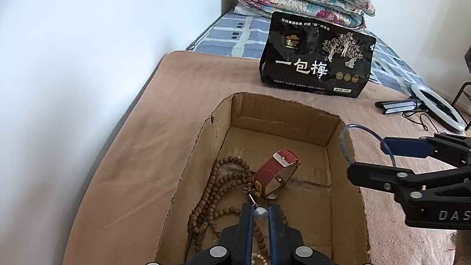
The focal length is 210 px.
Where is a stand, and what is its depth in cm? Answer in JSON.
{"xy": [431, 107], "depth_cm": 47.3}
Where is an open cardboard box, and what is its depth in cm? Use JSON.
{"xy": [350, 221], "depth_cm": 20.3}
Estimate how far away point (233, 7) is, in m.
0.95
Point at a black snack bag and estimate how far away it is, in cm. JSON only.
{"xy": [317, 59], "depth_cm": 37.7}
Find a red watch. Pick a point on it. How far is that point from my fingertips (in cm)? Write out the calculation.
Where the fingertips would meet: at (259, 212), depth: about 13.1 cm
Red watch: at (276, 169), depth: about 20.7 cm
Ahead = object depth - fingertip depth = 20.7 - 13.1 = 7.6 cm
Right of the fingertips: about 1.7 cm
Down from the fingertips: about -2.2 cm
Straight-line distance = sqrt(ahead^2 + right^2 + down^2) = sqrt(7.6^2 + 1.7^2 + (-2.2)^2) = 8.1 cm
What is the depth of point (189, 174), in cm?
19.8
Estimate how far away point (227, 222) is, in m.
0.22
